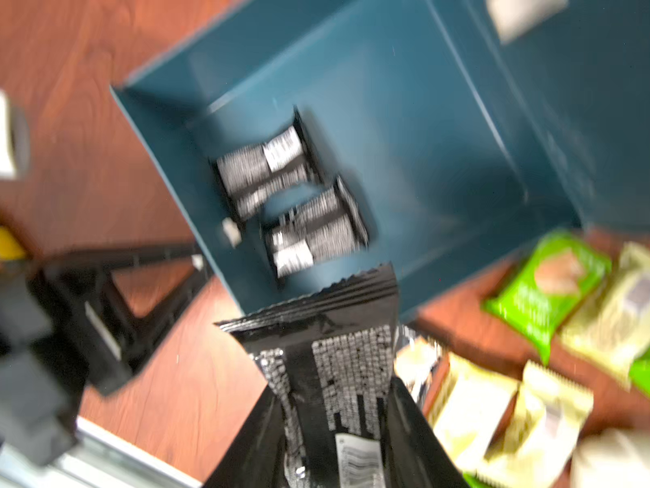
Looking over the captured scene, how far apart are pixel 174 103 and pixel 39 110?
12.6cm

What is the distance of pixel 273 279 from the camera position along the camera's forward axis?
211 millimetres

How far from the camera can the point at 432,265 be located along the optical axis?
193 millimetres

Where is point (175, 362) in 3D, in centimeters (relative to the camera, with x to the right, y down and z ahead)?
(-12.4, 9.2, 23.6)

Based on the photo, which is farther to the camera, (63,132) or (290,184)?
(63,132)

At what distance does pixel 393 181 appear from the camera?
20.2 cm

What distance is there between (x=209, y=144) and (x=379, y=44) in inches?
5.71

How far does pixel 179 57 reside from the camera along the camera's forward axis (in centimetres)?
16.4

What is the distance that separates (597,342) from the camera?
7.08 inches

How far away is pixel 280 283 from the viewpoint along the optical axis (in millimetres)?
209

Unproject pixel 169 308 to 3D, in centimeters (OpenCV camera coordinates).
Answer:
(-9.4, 3.6, 17.2)

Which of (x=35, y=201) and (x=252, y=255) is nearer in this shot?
(x=252, y=255)

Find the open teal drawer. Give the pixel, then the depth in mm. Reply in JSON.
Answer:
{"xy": [404, 106], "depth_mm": 197}

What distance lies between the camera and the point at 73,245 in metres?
0.235

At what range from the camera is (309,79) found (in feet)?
0.665

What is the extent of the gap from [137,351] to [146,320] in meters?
0.018

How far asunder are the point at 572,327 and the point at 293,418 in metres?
0.218

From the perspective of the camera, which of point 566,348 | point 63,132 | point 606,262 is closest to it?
point 606,262
